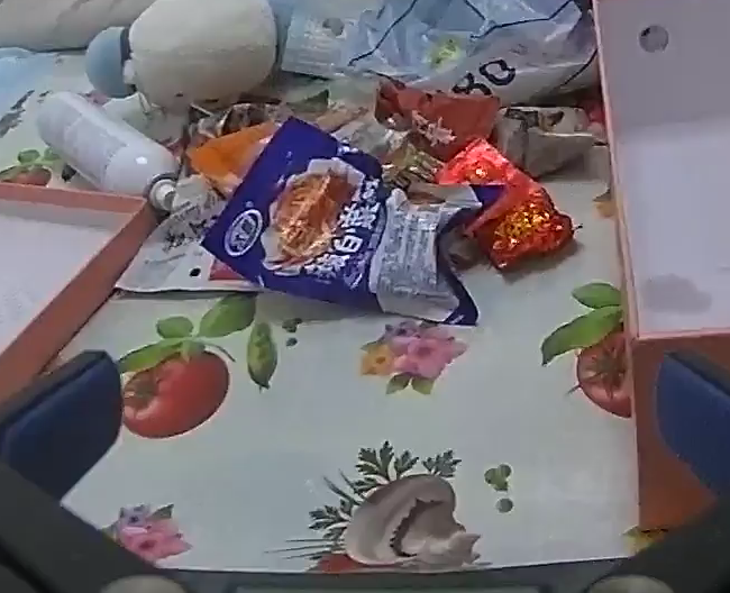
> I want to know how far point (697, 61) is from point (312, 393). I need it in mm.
about 342 mm
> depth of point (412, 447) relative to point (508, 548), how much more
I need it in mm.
about 54 mm
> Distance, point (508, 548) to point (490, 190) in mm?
about 232 mm
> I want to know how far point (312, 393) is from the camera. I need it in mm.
about 452 mm
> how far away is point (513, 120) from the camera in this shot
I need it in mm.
about 555 mm
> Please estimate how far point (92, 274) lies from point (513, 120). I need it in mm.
about 306 mm
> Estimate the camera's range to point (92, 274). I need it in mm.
about 546 mm
